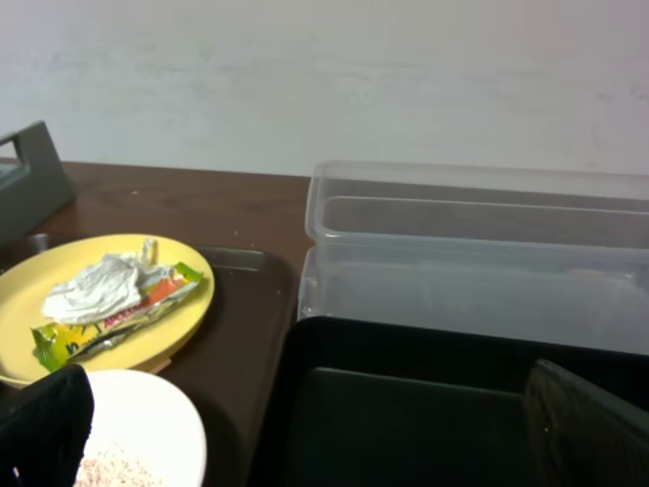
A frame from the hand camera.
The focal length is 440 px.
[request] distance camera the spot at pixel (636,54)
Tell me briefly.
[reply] The spot at pixel (636,54) has a depth from the camera of 52.4cm.
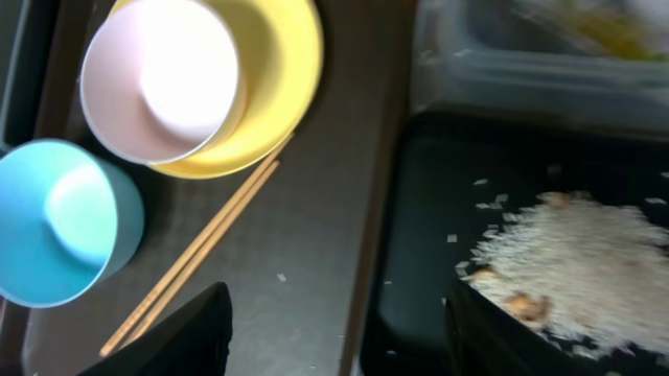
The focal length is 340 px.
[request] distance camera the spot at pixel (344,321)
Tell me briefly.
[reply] The spot at pixel (344,321) has a depth from the camera of 25.8cm.
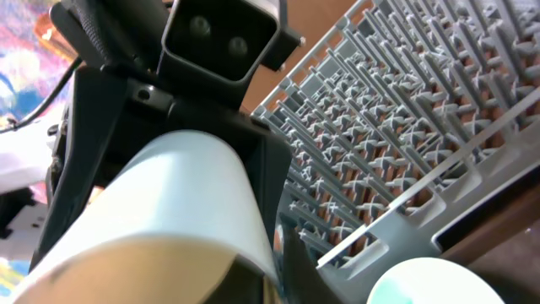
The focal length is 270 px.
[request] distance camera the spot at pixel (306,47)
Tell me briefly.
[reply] The spot at pixel (306,47) has a depth from the camera of 71.7cm.
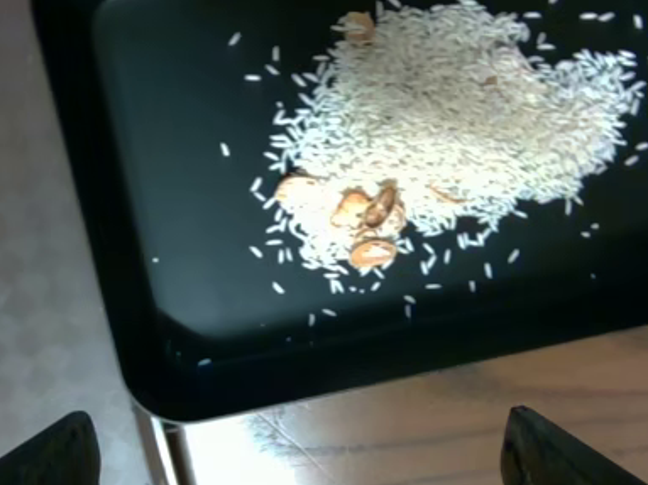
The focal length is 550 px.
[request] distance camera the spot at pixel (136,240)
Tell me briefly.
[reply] The spot at pixel (136,240) has a depth from the camera of 23.7cm.
